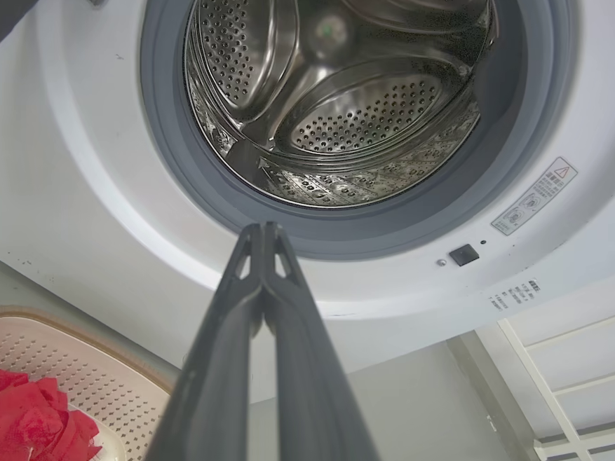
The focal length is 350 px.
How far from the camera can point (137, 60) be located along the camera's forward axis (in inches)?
10.73

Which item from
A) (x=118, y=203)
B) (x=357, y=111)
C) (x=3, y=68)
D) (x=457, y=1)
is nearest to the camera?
(x=3, y=68)

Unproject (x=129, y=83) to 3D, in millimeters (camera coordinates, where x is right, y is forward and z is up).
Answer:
(-157, 284, 130)

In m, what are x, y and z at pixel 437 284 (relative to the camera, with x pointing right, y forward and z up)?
(0.145, 0.408, -0.060)

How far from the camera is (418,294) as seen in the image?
1.366ft

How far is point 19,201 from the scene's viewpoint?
1.159 feet

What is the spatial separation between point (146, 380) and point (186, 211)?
0.672 feet

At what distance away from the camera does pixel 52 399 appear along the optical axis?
0.36m

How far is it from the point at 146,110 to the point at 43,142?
0.364ft

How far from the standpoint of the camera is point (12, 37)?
0.24 m

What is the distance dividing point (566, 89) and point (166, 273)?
1.377 feet

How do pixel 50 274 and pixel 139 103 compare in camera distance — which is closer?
pixel 139 103

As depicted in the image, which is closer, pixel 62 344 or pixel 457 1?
pixel 62 344

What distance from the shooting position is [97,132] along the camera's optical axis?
31.4 cm

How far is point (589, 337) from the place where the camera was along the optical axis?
79.43 inches

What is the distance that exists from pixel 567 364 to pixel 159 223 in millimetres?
2490

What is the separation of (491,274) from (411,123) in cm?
41.2

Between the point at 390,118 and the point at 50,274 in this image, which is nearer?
the point at 50,274

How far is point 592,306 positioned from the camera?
1920mm

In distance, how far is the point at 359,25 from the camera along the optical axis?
0.58 m

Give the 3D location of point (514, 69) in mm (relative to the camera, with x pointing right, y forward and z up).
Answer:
(166, 285, 129)

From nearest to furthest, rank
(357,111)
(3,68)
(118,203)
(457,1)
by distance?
1. (3,68)
2. (118,203)
3. (457,1)
4. (357,111)

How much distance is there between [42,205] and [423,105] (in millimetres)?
648
